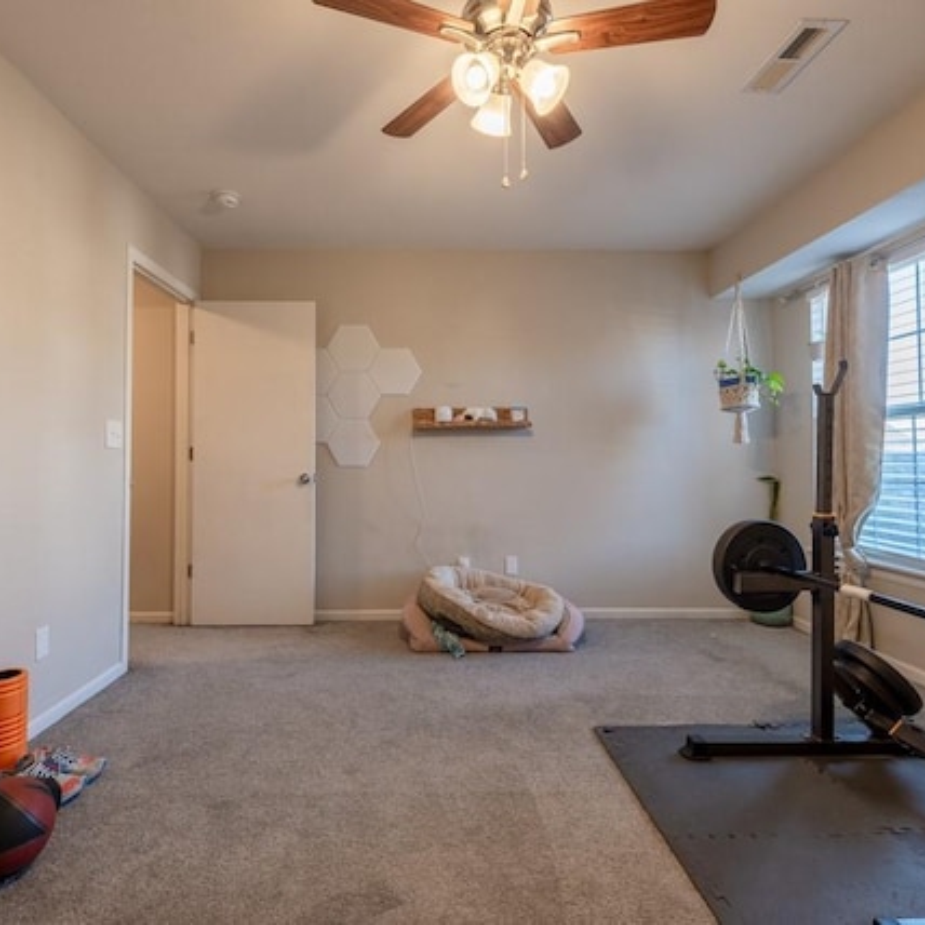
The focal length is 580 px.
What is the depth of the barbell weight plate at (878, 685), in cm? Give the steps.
Edges: (834, 646), (921, 712)
Physical size ≈ 35.9 cm
Size in pixels = √((921 − 834)² + (712 − 646)²) = 109 px
Depth = focal length × physical size / size in pixels = 580 × 35.9 / 109 = 191.0 cm
